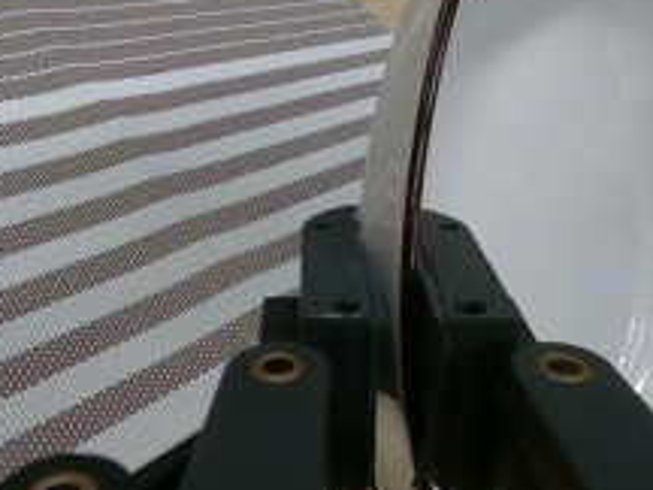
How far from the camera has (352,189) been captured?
1.026ft

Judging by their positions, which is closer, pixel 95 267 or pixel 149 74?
pixel 95 267

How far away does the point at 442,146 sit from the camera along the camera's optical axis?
0.14 meters

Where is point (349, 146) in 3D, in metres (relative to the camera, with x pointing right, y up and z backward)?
(0.012, 0.050, -0.332)

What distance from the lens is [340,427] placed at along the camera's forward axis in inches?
3.15

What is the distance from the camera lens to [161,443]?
0.656 ft

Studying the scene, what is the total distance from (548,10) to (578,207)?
5.4 centimetres

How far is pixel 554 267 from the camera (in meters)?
0.18

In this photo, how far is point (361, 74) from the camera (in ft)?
1.25

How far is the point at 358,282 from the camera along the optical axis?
0.283ft

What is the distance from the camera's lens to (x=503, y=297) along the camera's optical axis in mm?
81

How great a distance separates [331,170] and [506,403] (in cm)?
24.8

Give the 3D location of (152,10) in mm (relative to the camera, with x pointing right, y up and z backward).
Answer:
(-90, 122, -336)

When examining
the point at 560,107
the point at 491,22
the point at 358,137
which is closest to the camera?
the point at 491,22

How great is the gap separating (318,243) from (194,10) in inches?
11.53

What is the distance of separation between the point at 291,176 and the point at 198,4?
129 mm

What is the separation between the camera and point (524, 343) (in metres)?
0.08

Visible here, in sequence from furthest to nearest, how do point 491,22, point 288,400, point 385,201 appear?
point 491,22, point 385,201, point 288,400

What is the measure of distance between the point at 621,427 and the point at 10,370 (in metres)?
0.18

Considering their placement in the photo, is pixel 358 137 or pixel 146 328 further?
pixel 358 137

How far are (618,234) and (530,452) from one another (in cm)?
14.1

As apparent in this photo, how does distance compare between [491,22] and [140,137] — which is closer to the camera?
[491,22]

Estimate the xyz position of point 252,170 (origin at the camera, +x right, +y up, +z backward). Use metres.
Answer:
(-0.033, 0.033, -0.291)
